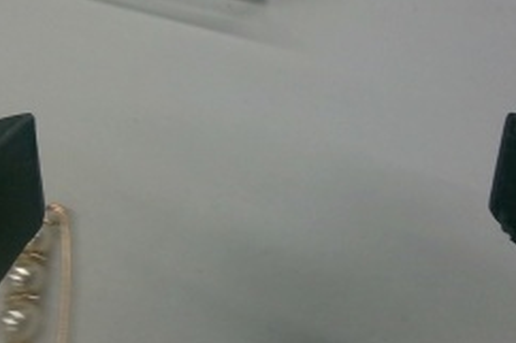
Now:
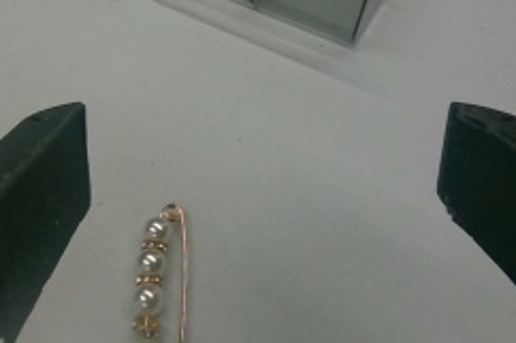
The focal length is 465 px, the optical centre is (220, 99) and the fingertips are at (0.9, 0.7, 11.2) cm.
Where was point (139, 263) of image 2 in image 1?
[8, 278]
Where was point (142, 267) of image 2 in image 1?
[10, 283]
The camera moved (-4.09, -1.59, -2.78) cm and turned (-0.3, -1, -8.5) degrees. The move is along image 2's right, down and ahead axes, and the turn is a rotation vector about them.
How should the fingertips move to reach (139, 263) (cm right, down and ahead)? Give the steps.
Match in image 1: (8, 278)
Lens distortion: small
Without the rotation = (8, 278) rotated by (0.3, 1, 8.5) degrees = (-6, 241)
Parallax in x = -6 − 139 = -145 px
Pixels from centre = -6 − 220 = -226 px
Depth = (focal length × move right − pixels from centre × move ahead) ÷ parallax = (465 × (-4.09) − (-226) × (-2.78)) ÷ (-145) = (-1901.85 − 628.28) ÷ (-145) = -2530.13 ÷ (-145) = 17.4 cm
Right of the camera = (x − centre x) × depth ÷ focal length = (139 − 220) × 17.4 ÷ 465 = -3.0 cm
Down from the camera = (y − centre y) × depth ÷ focal length = (263 − 99) × 17.4 ÷ 465 = 6.1 cm
Offset = (right, down, depth) − fingertips = (-3.0, 6.1, 17.4) − (0.9, 0.7, 11.2) = (-3.9, 5.4, 6.2) cm
Between the fingers? no
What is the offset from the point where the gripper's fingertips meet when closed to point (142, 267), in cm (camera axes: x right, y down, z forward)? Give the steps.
Match in image 1: (10, 283)
Lens distortion: small
Without the rotation = (10, 283) rotated by (0.3, 1, 8.5) degrees = (-4, 247)
Parallax in x = -4 − 142 = -146 px
Pixels from centre = -4 − 220 = -224 px
Depth = (focal length × move right − pixels from centre × move ahead) ÷ parallax = (465 × (-4.09) − (-224) × (-2.78)) ÷ (-146) = (-1901.85 − 622.72) ÷ (-146) = -2524.57 ÷ (-146) = 17.3 cm
Right of the camera = (x − centre x) × depth ÷ focal length = (142 − 220) × 17.3 ÷ 465 = -2.9 cm
Down from the camera = (y − centre y) × depth ÷ focal length = (267 − 99) × 17.3 ÷ 465 = 6.3 cm
Offset = (right, down, depth) − fingertips = (-2.9, 6.3, 17.3) − (0.9, 0.7, 11.2) = (-3.8, 5.6, 6.1) cm
Between the fingers? no
